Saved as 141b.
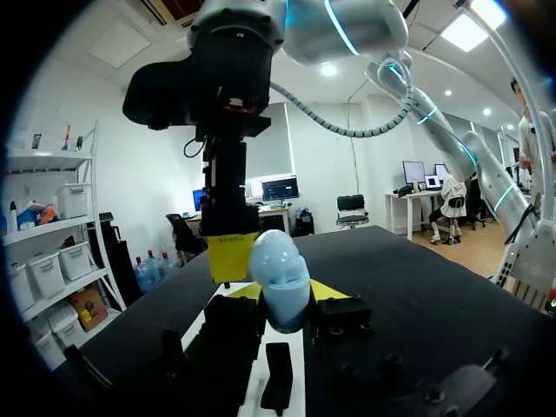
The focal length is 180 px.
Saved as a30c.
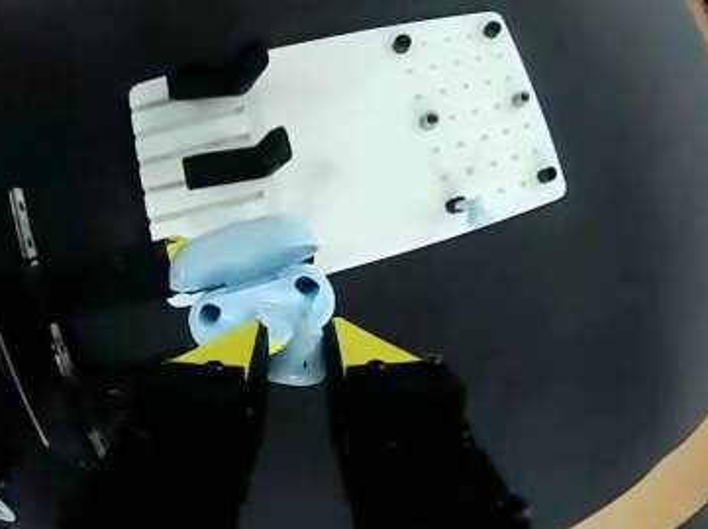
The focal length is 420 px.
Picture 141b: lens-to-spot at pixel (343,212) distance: 2.16 m.
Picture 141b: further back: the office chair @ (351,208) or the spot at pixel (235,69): The office chair @ (351,208).
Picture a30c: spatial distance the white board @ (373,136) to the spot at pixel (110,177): 0.19 m.
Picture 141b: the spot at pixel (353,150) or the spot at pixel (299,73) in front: The spot at pixel (299,73).
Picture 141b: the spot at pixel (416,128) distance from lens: 2.39 m.
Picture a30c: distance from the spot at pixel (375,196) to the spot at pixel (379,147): 0.03 m.
